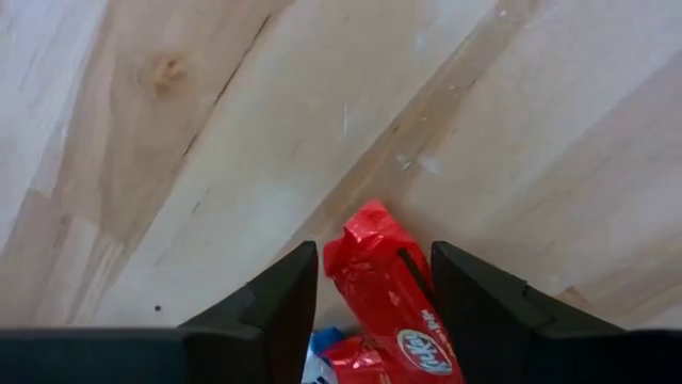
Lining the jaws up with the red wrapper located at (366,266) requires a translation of 0.003 m to the left and 0.004 m down.
